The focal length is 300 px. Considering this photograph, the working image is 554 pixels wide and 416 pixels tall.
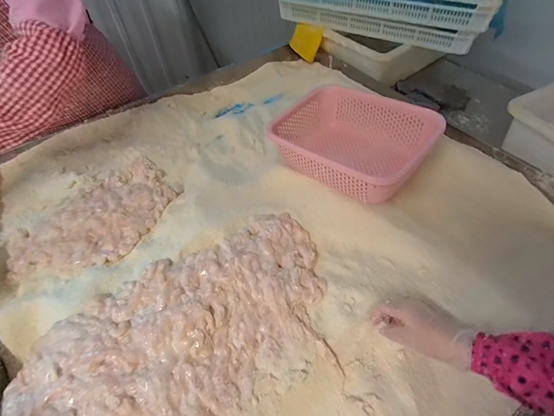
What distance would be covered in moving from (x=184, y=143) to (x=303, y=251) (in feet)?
1.51

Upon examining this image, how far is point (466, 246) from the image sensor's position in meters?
0.63

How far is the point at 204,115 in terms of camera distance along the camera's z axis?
918mm

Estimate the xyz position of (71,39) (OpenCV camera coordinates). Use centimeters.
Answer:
(-37.8, -31.0, 55.7)

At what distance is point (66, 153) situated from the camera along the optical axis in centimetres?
74.2

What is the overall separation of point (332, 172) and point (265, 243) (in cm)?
19.2

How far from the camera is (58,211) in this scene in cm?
62.8

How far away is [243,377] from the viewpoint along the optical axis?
0.45m

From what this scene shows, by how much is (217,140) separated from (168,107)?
0.605ft

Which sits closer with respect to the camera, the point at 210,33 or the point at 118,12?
the point at 118,12

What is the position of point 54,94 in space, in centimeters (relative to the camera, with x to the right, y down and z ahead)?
(-41.2, -21.0, 56.3)

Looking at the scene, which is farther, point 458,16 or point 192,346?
point 458,16

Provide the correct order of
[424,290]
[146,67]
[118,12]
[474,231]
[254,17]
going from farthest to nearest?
[254,17]
[146,67]
[118,12]
[474,231]
[424,290]

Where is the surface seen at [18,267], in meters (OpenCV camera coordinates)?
(-0.479, 0.111, 0.564)

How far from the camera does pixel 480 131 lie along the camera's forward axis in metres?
0.88

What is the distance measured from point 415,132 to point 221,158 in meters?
0.48

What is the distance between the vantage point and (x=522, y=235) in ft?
2.05

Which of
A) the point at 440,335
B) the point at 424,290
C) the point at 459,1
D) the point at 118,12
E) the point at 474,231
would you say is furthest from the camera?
the point at 118,12

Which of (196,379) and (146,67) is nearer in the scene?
(196,379)

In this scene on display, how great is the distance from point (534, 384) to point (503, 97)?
40.48 inches

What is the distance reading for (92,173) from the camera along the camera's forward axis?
0.71 metres

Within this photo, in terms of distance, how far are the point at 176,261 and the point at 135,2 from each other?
4.426 ft

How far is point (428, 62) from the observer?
901 millimetres
